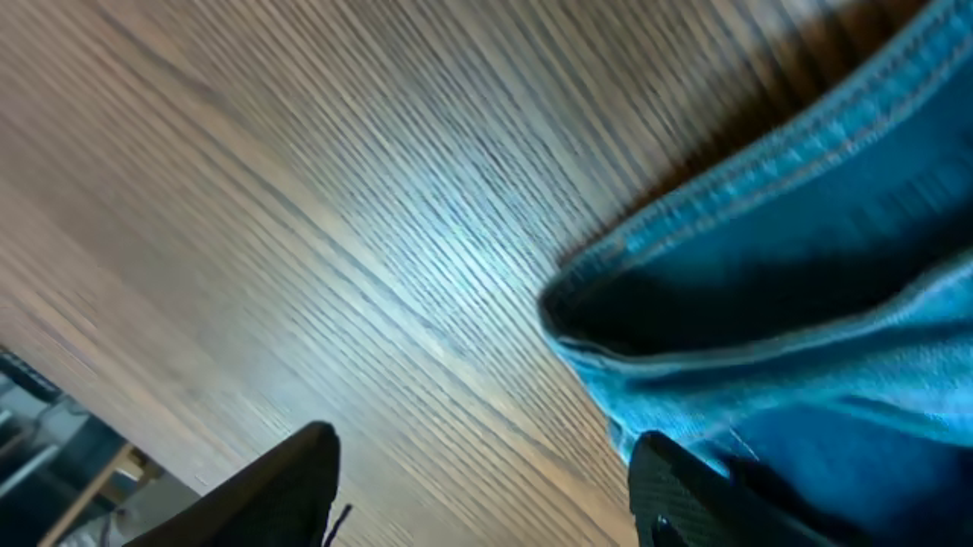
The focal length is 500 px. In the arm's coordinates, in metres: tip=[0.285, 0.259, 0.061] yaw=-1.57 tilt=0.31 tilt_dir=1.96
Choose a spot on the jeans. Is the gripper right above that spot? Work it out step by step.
Jeans: at (757, 319)
Going straight down, the gripper lands at: (550, 271)
Error right in the picture ≈ 0.059 m
Error up in the picture ≈ -0.004 m
Picture right, in the arm's axes = (cos(yaw), sin(yaw)) = (cos(-1.57), sin(-1.57)) = (0.001, -1.000)
Picture up, in the arm's axes = (-sin(yaw), cos(yaw)) = (1.000, 0.001)
Move = error right × picture right + error up × picture up = 0.059 × (0.001, -1.000) + (-0.004) × (1.000, 0.001) = (-0.004, -0.059) m
New position = tip + move = (0.285, 0.259) + (-0.004, -0.059) = (0.281, 0.200) m
Length of the move = √((-0.004)² + (-0.059)²) = 0.059 m
Lined up (within 0.02 m)? 0.059 ≥ 0.02, so no
